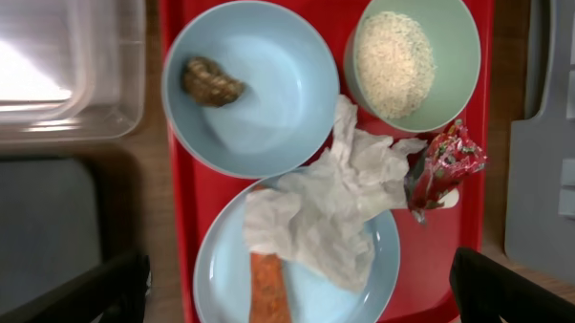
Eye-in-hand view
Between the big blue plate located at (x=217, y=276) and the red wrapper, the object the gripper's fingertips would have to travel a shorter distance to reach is the big blue plate.
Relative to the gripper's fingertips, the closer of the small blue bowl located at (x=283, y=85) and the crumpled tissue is the crumpled tissue.
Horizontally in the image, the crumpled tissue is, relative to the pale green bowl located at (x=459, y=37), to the left.
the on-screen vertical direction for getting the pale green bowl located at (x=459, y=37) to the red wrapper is down
